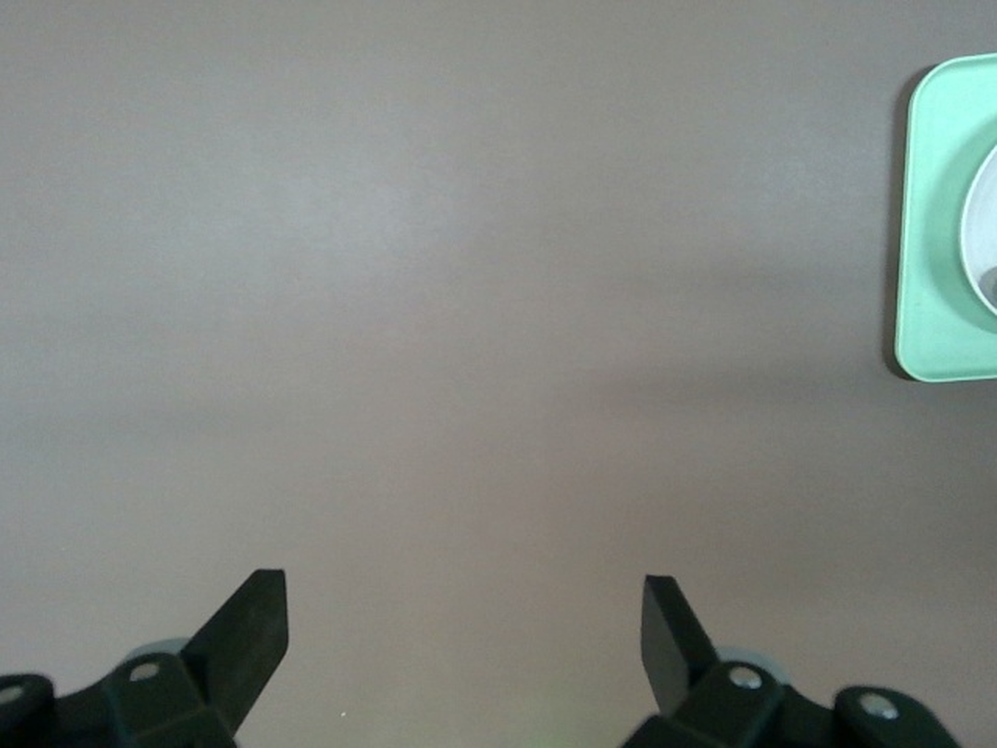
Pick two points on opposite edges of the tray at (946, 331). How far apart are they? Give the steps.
Physical span ≈ 26.6 cm
Edges: (946, 63), (946, 381)
Apparent span = 381 − 63 = 318 px
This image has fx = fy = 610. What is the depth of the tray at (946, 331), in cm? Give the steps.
Depth = focal length × physical span ÷ apparent span = 610 × 26.6 ÷ 318 = 51.0 cm
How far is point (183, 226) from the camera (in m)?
0.560
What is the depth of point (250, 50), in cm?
52.1
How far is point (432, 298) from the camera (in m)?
0.559
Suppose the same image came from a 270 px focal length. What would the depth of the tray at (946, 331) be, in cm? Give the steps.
Depth = focal length × physical span ÷ apparent span = 270 × 26.6 ÷ 318 = 22.6 cm
